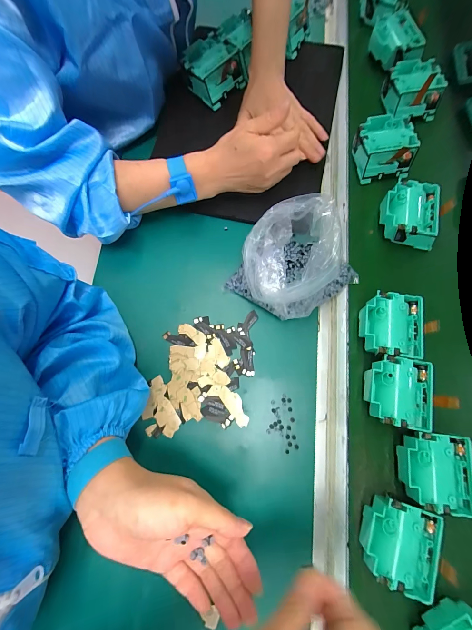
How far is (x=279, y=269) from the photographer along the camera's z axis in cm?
33.0

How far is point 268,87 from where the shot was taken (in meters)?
0.398

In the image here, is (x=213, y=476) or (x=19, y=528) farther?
(x=213, y=476)

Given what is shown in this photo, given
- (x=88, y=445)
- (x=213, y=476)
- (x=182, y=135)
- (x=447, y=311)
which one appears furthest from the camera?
(x=182, y=135)

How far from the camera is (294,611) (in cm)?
18.7

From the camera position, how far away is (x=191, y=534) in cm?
23.8

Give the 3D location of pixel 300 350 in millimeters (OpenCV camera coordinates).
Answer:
(82, 44, 344)

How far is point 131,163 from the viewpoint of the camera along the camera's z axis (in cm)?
31.7

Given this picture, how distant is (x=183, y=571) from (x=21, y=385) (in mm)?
210

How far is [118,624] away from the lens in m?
0.281

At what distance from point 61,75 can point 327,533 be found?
0.558m

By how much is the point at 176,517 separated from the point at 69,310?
220 millimetres

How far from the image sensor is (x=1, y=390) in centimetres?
18.5

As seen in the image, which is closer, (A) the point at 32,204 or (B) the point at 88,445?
(B) the point at 88,445

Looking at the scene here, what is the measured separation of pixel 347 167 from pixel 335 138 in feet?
0.161

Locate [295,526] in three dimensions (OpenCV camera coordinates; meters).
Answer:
(0.065, 0.229, 0.295)

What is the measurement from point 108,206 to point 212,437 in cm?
28.5

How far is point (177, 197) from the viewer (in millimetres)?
331

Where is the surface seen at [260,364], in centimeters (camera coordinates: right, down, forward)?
(3.0, 6.2, 33.7)

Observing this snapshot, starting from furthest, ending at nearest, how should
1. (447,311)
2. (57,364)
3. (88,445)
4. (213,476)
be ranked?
(447,311) → (213,476) → (57,364) → (88,445)

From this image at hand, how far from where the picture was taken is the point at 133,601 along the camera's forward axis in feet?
0.952

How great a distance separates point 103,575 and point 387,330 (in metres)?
0.418

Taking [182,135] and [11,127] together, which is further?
[182,135]
